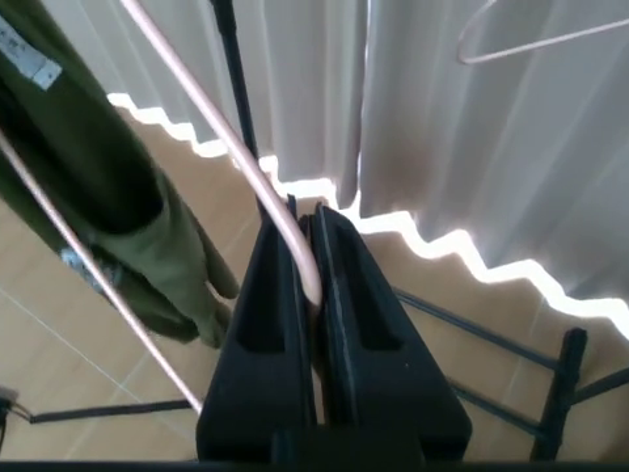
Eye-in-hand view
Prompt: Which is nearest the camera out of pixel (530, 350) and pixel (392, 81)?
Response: pixel (392, 81)

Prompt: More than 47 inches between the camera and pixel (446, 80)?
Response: No

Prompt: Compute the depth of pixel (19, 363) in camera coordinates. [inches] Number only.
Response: 41.8

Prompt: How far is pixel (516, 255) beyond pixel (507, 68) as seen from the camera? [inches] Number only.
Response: 14.9

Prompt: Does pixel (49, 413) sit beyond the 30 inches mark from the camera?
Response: Yes

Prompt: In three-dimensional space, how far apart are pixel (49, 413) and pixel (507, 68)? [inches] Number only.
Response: 49.0

